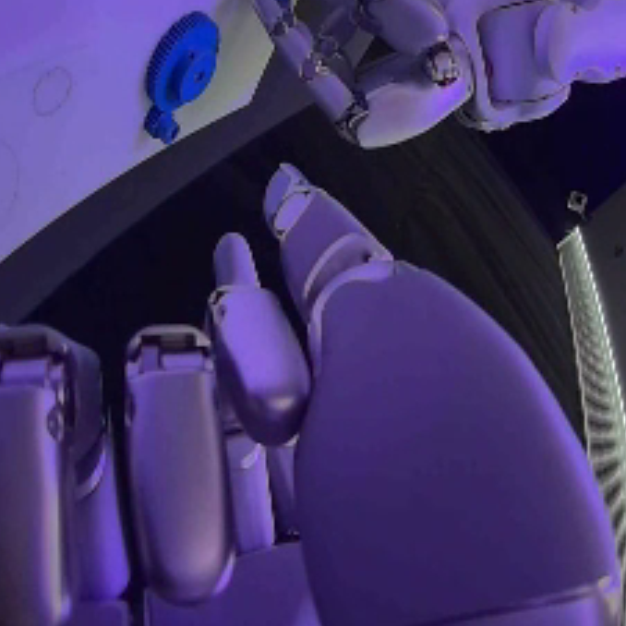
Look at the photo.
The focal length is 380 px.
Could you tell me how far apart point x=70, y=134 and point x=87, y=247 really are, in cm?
12.6 cm.
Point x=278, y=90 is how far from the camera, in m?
0.447 m.
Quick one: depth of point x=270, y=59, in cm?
36.2 cm.
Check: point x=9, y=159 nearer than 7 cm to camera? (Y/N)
N.
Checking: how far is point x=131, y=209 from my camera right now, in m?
0.321 m.
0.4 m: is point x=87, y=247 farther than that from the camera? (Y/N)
N.
